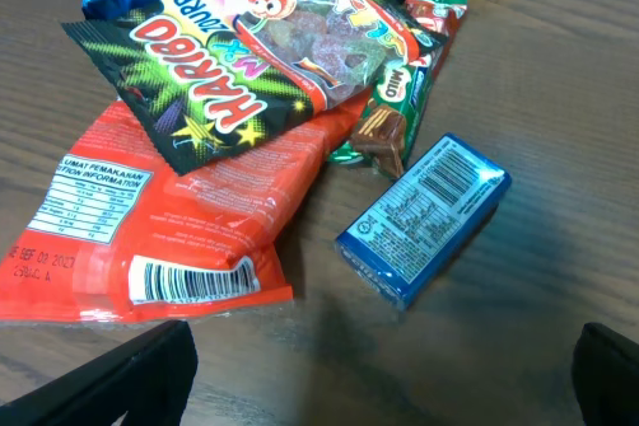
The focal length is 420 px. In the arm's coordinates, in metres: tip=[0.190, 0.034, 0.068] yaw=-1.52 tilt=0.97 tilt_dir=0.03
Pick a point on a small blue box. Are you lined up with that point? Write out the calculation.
Small blue box: at (410, 230)
Spot straight below the gripper: (372, 379)
Gap right in the image ≈ 0.015 m
Gap up in the image ≈ 0.055 m
Image right, in the arm's axes = (cos(yaw), sin(yaw)) = (cos(-1.52), sin(-1.52)) = (0.051, -0.999)
Image up, in the arm's axes = (-sin(yaw), cos(yaw)) = (0.999, 0.051)
Move = gap right · image right + gap up · image up = 0.015 · (0.051, -0.999) + 0.055 · (0.999, 0.051) = (0.056, -0.012) m
New position = tip + move = (0.190, 0.034) + (0.056, -0.012) = (0.246, 0.022) m
Distance to move = √(0.056² + (-0.012)²) = 0.057 m
Lined up (within 0.02 m)? 0.057 ≥ 0.02, so no
